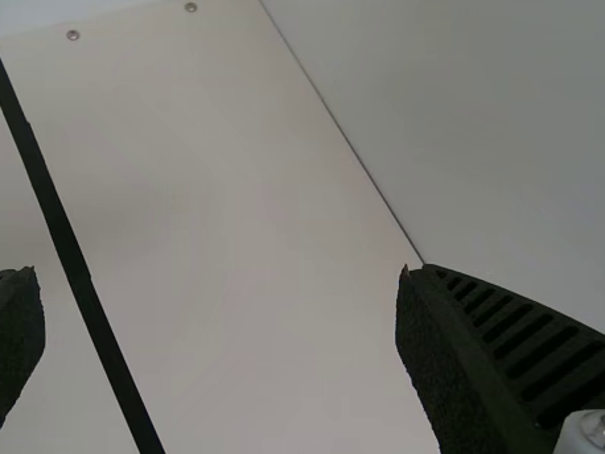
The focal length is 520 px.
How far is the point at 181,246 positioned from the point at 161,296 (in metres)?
0.05

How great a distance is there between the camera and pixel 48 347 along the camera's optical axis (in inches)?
16.30

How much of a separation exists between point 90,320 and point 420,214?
0.32 metres

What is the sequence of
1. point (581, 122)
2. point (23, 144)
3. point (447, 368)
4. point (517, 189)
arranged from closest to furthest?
point (447, 368) < point (581, 122) < point (517, 189) < point (23, 144)

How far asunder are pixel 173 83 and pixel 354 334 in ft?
1.07

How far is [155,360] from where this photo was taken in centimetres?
43.2

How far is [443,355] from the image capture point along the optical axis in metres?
0.09

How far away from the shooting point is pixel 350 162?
1.872ft

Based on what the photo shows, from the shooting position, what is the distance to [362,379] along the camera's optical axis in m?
0.47

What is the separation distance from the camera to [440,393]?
9.2 cm

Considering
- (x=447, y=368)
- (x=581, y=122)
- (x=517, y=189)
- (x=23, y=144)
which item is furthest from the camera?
(x=23, y=144)

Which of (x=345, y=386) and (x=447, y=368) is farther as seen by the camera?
(x=345, y=386)

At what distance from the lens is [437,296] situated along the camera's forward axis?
0.10 meters

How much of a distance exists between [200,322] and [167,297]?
3.8cm

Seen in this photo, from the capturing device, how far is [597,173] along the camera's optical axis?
354 mm

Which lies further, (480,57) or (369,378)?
(369,378)

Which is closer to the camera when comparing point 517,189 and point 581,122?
point 581,122

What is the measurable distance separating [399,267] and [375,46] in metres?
0.21

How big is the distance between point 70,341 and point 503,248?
1.220ft

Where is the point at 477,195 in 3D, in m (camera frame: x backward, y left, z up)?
(-0.451, -0.146, 0.026)

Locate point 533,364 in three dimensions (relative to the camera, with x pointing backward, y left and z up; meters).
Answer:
(-0.084, -0.036, -0.022)

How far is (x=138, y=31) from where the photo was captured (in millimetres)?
577

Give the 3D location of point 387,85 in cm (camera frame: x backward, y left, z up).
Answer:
(-50.0, -7.9, 13.3)
